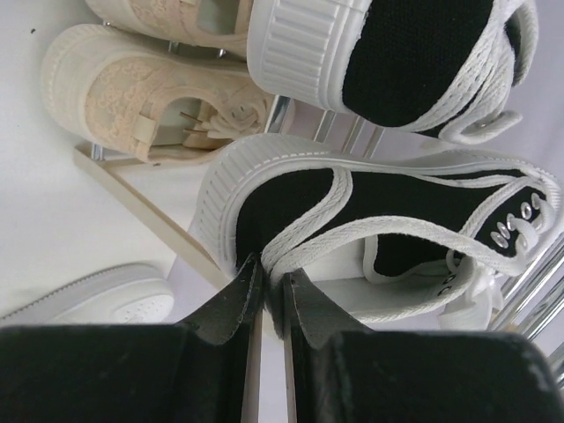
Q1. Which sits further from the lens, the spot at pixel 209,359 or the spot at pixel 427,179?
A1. The spot at pixel 427,179.

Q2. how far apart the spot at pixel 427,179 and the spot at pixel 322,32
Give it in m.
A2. 0.082m.

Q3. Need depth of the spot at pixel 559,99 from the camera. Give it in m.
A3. 0.282m.

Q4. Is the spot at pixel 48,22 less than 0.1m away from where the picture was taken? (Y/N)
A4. N.

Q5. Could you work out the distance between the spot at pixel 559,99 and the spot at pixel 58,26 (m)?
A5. 0.393m.

